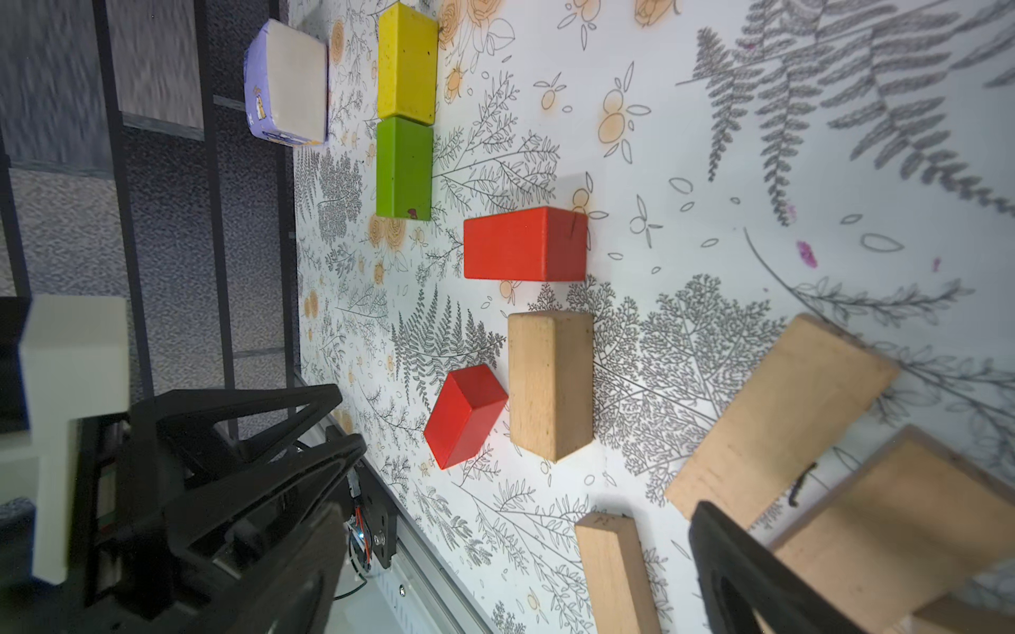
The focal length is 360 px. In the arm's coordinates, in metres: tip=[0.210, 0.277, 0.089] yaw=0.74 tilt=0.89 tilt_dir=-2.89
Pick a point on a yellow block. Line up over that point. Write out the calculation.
Yellow block: pixel (407, 80)
Going straight down, the gripper lands at: (655, 437)
Offset right in the picture ≈ -0.165 m
Offset up in the picture ≈ 0.184 m
Picture right, in the arm's axes = (cos(yaw), sin(yaw)) = (cos(0.74), sin(0.74)) = (0.738, 0.674)
Picture up, in the arm's axes = (-sin(yaw), cos(yaw)) = (-0.674, 0.738)
Move = offset right × picture right + offset up × picture up = -0.165 × (0.738, 0.674) + 0.184 × (-0.674, 0.738) = (-0.246, 0.025) m
Goal = tip + move = (0.210, 0.277) + (-0.246, 0.025) = (-0.036, 0.302) m
Length of the move = √((-0.246)² + 0.025²) = 0.247 m
Lined up already (within 0.02 m)? 0.247 ≥ 0.02, so no
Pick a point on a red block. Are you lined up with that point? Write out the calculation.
Red block: pixel (526, 245)
Going straight down, the gripper lands at: (655, 437)
Offset right in the picture ≈ -0.047 m
Offset up in the picture ≈ 0.075 m
Picture right, in the arm's axes = (cos(yaw), sin(yaw)) = (cos(0.74), sin(0.74)) = (0.738, 0.674)
Picture up, in the arm's axes = (-sin(yaw), cos(yaw)) = (-0.674, 0.738)
Move = offset right × picture right + offset up × picture up = -0.047 × (0.738, 0.674) + 0.075 × (-0.674, 0.738) = (-0.085, 0.024) m
Goal = tip + move = (0.210, 0.277) + (-0.085, 0.024) = (0.125, 0.301) m
Length of the move = √((-0.085)² + 0.024²) = 0.088 m
Lined up (within 0.02 m)? 0.088 ≥ 0.02, so no
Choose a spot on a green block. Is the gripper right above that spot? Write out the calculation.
Green block: pixel (403, 137)
Going straight down, the gripper lands at: (655, 437)
Offset right in the picture ≈ -0.170 m
Offset up in the picture ≈ 0.152 m
Picture right, in the arm's axes = (cos(yaw), sin(yaw)) = (cos(0.74), sin(0.74)) = (0.738, 0.674)
Picture up, in the arm's axes = (-sin(yaw), cos(yaw)) = (-0.674, 0.738)
Move = offset right × picture right + offset up × picture up = -0.170 × (0.738, 0.674) + 0.152 × (-0.674, 0.738) = (-0.228, -0.002) m
Goal = tip + move = (0.210, 0.277) + (-0.228, -0.002) = (-0.018, 0.275) m
Length of the move = √((-0.228)² + (-0.002)²) = 0.228 m
Lined up (within 0.02 m)? 0.228 ≥ 0.02, so no
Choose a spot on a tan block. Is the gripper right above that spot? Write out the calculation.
Tan block: pixel (547, 335)
Going straight down, the gripper lands at: (655, 437)
Offset right in the picture ≈ -0.034 m
Offset up in the picture ≈ 0.039 m
Picture right, in the arm's axes = (cos(yaw), sin(yaw)) = (cos(0.74), sin(0.74)) = (0.738, 0.674)
Picture up, in the arm's axes = (-sin(yaw), cos(yaw)) = (-0.674, 0.738)
Move = offset right × picture right + offset up × picture up = -0.034 × (0.738, 0.674) + 0.039 × (-0.674, 0.738) = (-0.051, 0.006) m
Goal = tip + move = (0.210, 0.277) + (-0.051, 0.006) = (0.159, 0.283) m
Length of the move = √((-0.051)² + 0.006²) = 0.051 m
Lined up (within 0.02 m)? 0.051 ≥ 0.02, so no
